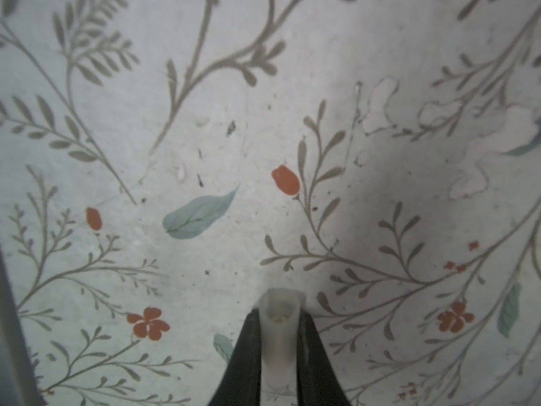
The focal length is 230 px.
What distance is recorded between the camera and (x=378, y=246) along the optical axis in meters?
0.08

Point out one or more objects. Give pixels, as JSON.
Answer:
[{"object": "small clear plastic pen cap", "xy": [279, 354]}]

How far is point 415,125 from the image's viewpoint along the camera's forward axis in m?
0.07

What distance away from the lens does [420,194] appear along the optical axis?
7.5 centimetres

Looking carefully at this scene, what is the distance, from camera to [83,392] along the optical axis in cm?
12.5

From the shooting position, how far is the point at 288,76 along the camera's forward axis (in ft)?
0.21

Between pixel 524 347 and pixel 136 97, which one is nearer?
pixel 136 97

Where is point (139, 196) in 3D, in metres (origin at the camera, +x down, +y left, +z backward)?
(-0.002, 0.045, -0.081)

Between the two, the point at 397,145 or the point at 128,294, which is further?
the point at 128,294

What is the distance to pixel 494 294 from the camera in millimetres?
89

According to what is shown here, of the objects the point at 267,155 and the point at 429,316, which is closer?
the point at 267,155

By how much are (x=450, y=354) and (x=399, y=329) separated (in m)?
0.03

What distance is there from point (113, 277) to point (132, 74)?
73 millimetres

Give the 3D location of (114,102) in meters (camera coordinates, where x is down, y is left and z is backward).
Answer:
(-0.029, 0.047, -0.070)

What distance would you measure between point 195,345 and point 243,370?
0.175 feet

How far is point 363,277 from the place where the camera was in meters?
0.09

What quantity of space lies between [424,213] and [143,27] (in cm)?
10.2

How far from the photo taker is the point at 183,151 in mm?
74
